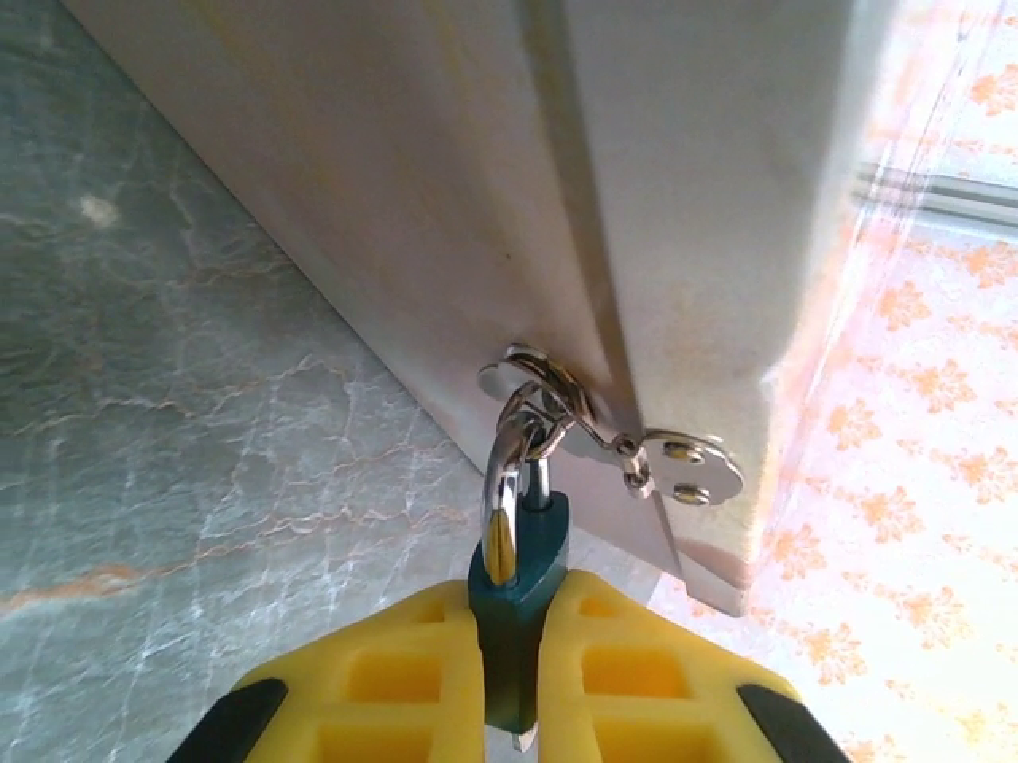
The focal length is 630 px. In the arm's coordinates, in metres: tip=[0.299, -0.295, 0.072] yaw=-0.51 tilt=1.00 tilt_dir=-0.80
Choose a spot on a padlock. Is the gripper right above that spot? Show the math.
Padlock: pixel (520, 555)
Spot straight below the gripper: (253, 457)
Offset right in the picture ≈ 0.002 m
Offset up in the picture ≈ 0.015 m (measured in the arm's xy plane; from this camera angle, the point appears below the landing spot)
Picture right, in the arm's axes = (cos(yaw), sin(yaw)) = (cos(-0.51), sin(-0.51)) = (0.873, -0.488)
Picture up, in the arm's axes = (-sin(yaw), cos(yaw)) = (0.488, 0.873)
Move = offset right × picture right + offset up × picture up = 0.002 × (0.873, -0.488) + 0.015 × (0.488, 0.873) = (0.009, 0.012) m
Target = tip + move = (0.299, -0.295) + (0.009, 0.012) = (0.308, -0.283) m
Distance to move = √(0.009² + 0.012²) = 0.015 m
Lined up (within 0.02 m)? 0.015 < 0.02, so yes
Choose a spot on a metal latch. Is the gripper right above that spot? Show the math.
Metal latch: pixel (691, 469)
Spot straight below the gripper: (253, 457)
Offset right in the picture ≈ 0.018 m
Offset up in the picture ≈ 0.026 m
Picture right, in the arm's axes = (cos(yaw), sin(yaw)) = (cos(-0.51), sin(-0.51)) = (0.873, -0.488)
Picture up, in the arm's axes = (-sin(yaw), cos(yaw)) = (0.488, 0.873)
Move = offset right × picture right + offset up × picture up = 0.018 × (0.873, -0.488) + 0.026 × (0.488, 0.873) = (0.028, 0.014) m
Target = tip + move = (0.299, -0.295) + (0.028, 0.014) = (0.327, -0.281) m
Distance to move = √(0.028² + 0.014²) = 0.031 m
Lined up (within 0.02 m)? 0.031 ≥ 0.02, so no
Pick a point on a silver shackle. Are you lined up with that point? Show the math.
Silver shackle: pixel (517, 433)
Spot straight below the gripper: (253, 457)
Offset right in the picture ≈ 0.010 m
Offset up in the picture ≈ 0.026 m
Picture right, in the arm's axes = (cos(yaw), sin(yaw)) = (cos(-0.51), sin(-0.51)) = (0.873, -0.488)
Picture up, in the arm's axes = (-sin(yaw), cos(yaw)) = (0.488, 0.873)
Move = offset right × picture right + offset up × picture up = 0.010 × (0.873, -0.488) + 0.026 × (0.488, 0.873) = (0.021, 0.018) m
Target = tip + move = (0.299, -0.295) + (0.021, 0.018) = (0.320, -0.277) m
Distance to move = √(0.021² + 0.018²) = 0.028 m
Lined up (within 0.02 m)? 0.028 ≥ 0.02, so no
